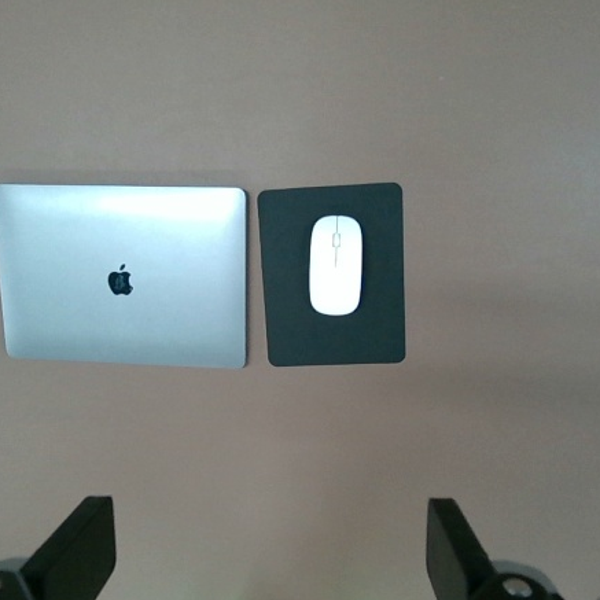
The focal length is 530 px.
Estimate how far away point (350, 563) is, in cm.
69.1
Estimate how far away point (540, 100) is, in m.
0.565
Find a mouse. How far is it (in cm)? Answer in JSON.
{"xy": [337, 236], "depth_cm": 59.2}
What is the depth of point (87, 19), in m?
0.582
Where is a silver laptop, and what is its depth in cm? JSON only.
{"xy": [121, 273], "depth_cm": 63.0}
